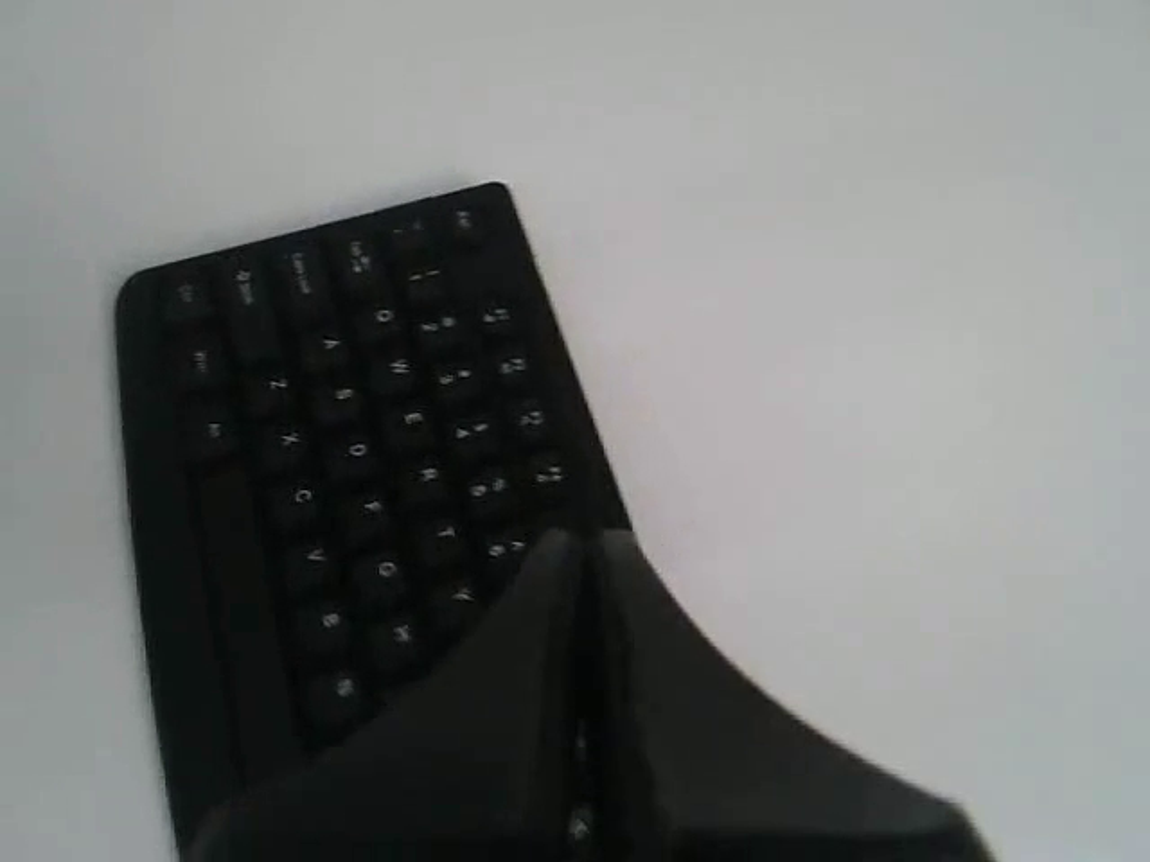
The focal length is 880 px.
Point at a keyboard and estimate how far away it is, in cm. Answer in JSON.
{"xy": [356, 421], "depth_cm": 27.8}
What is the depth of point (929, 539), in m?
0.291
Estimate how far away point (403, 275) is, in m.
0.298
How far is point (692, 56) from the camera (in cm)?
36.0
